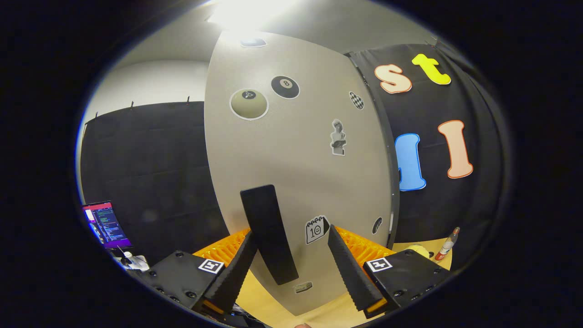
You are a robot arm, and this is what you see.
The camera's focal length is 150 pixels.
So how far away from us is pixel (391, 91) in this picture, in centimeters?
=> 59.6 cm
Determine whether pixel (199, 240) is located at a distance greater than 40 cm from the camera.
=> yes
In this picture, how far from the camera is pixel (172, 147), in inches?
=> 28.2 in
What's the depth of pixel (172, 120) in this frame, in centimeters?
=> 71.6 cm
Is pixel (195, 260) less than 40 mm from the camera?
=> no
